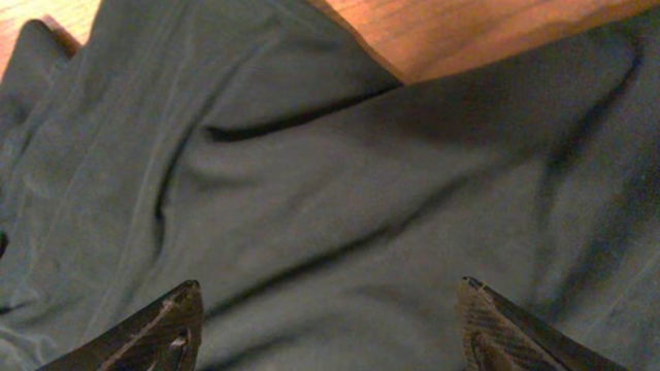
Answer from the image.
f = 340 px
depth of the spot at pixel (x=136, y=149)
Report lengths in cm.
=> approx. 26.7 cm
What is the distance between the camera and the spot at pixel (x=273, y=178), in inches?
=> approx. 9.1 in
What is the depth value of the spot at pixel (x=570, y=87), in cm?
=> approx. 18.0 cm
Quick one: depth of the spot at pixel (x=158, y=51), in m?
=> approx. 0.260 m
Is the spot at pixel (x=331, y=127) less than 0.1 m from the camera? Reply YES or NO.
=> NO
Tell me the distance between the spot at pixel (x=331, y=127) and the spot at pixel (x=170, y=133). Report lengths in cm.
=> approx. 12.9 cm
